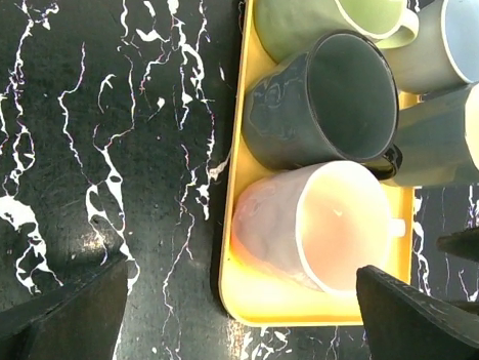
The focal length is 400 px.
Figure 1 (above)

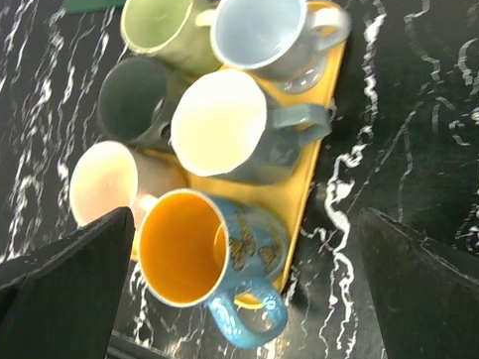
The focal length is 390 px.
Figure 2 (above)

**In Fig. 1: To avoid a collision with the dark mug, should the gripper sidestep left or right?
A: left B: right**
A

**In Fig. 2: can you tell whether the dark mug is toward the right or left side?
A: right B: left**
B

